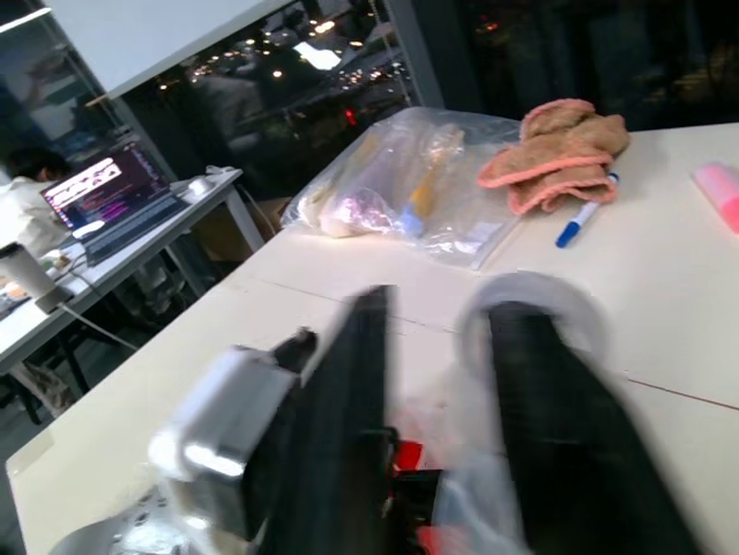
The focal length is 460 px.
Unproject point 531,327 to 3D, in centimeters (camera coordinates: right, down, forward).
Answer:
(3.1, 1.0, 8.3)

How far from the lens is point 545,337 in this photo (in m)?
0.081

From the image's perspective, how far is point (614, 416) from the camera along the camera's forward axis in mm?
68

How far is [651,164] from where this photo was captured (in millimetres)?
534

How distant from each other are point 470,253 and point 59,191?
1.669 metres

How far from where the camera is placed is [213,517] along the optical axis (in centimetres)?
13.1

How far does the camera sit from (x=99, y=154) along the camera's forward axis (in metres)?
1.659

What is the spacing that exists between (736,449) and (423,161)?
21.58 inches

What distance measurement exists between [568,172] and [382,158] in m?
0.311

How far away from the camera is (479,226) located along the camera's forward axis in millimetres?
570

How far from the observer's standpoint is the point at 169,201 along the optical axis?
1.683 metres

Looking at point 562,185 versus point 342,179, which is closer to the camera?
point 562,185

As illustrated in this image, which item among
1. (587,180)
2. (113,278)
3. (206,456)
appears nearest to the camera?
(206,456)

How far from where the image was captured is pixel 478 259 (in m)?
0.520

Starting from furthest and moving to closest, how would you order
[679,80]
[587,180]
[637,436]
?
[679,80]
[587,180]
[637,436]

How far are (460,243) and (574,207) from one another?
0.136m

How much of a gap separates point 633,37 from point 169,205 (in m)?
1.476

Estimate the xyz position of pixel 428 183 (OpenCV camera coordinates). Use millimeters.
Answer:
(100, -133, 673)

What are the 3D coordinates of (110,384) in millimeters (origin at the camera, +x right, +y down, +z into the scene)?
(-360, 159, 654)

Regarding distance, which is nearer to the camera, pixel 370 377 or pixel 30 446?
pixel 370 377

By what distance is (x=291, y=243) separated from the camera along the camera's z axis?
769 mm

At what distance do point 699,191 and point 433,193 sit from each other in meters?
0.310

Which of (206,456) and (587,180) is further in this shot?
(587,180)
